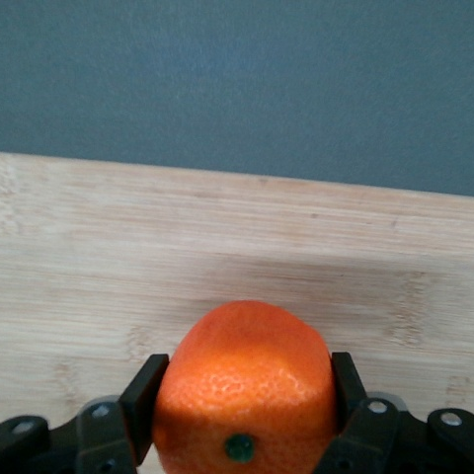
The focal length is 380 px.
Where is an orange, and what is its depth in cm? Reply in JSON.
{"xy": [247, 397], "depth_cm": 11.4}
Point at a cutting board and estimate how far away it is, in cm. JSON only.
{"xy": [91, 262], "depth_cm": 17.2}
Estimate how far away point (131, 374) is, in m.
0.18
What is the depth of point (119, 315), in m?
0.18
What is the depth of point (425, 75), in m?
0.17
